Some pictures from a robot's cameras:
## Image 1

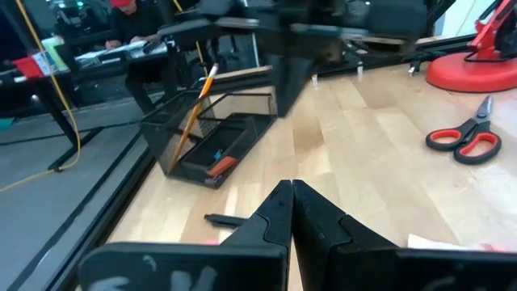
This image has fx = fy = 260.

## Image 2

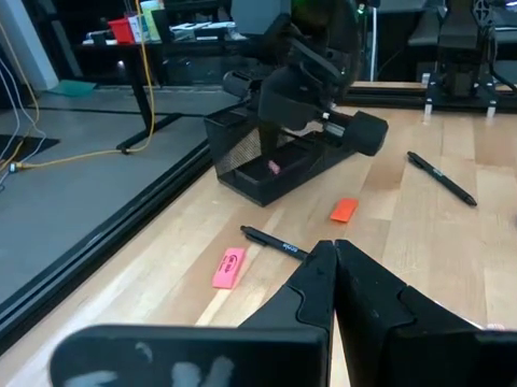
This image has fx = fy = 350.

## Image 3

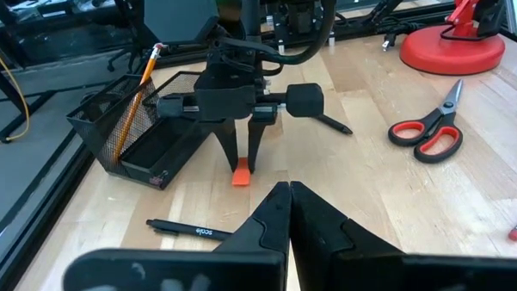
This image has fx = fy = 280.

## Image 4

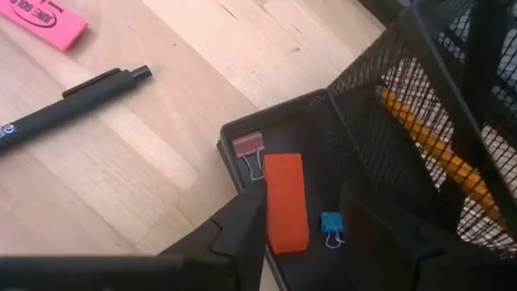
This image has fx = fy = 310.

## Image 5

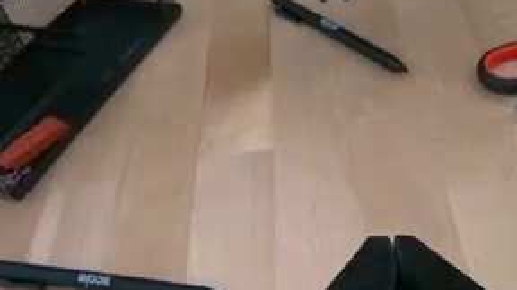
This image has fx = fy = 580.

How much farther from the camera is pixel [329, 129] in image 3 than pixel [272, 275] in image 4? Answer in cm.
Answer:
23 cm
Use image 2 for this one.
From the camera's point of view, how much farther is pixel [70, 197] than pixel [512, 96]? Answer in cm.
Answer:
roughly 170 cm
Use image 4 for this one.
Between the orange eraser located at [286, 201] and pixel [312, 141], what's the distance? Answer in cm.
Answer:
roughly 4 cm
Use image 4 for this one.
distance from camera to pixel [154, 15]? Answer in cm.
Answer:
roughly 17 cm
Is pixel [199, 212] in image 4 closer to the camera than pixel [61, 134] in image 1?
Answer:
yes
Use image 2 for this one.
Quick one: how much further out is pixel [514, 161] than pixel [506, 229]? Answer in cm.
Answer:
roughly 11 cm
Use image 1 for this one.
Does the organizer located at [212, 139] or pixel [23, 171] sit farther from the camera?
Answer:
pixel [23, 171]
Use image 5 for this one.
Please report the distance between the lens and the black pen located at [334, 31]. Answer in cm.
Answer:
roughly 41 cm
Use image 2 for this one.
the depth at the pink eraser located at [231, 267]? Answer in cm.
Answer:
roughly 36 cm
